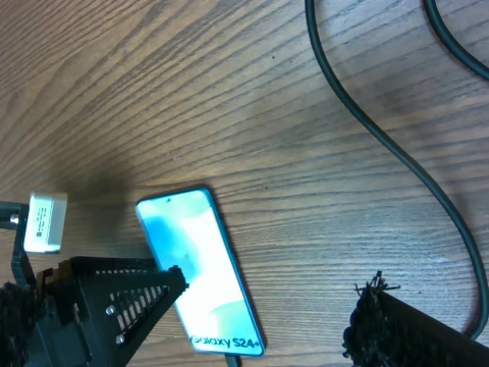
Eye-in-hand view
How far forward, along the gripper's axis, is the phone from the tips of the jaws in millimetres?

162

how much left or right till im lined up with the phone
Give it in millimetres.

left 17

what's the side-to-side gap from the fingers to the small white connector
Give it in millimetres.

left 101

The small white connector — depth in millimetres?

222

